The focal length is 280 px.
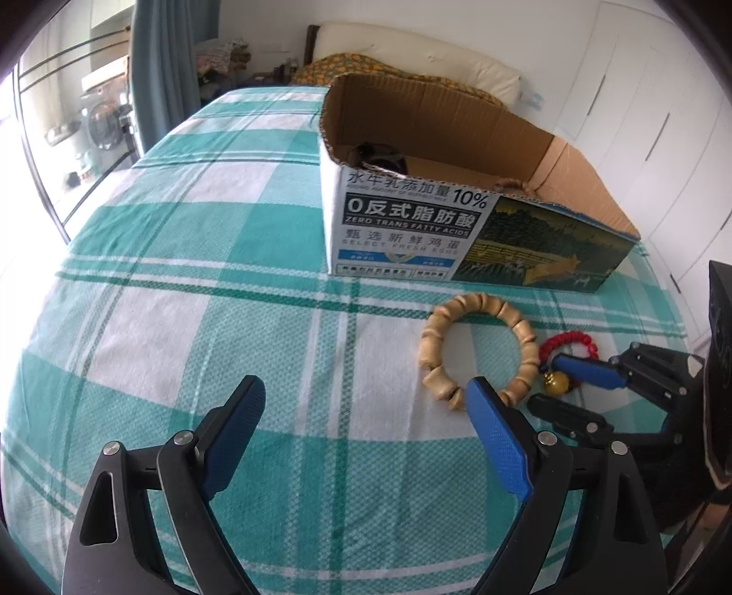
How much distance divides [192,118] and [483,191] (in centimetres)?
49.1

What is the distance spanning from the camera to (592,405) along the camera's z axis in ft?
0.505

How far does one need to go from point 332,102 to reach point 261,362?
0.707ft

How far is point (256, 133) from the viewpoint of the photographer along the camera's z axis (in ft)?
1.004

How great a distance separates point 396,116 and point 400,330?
24.0 cm

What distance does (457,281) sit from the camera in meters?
0.199

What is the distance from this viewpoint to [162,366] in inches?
5.09

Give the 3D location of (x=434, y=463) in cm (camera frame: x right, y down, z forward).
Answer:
(3.7, 8.2, 12.5)

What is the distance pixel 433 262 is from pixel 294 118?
335 mm

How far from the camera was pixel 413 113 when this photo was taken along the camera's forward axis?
25.7cm

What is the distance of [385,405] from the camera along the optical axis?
0.141 metres

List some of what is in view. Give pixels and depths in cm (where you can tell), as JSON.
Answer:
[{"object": "cream pillow", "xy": [412, 55]}, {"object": "bed", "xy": [192, 256], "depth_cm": 17.7}, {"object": "open cardboard box", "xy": [412, 238], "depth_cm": 16.1}]

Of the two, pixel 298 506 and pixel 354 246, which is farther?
pixel 354 246

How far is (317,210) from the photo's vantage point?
0.223 meters

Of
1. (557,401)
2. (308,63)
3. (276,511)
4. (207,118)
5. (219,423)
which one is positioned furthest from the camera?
(308,63)

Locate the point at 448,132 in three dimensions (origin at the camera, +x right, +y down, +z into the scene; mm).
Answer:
(99, -199, 277)

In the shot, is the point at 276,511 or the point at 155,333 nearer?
the point at 276,511

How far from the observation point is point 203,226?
19.6cm
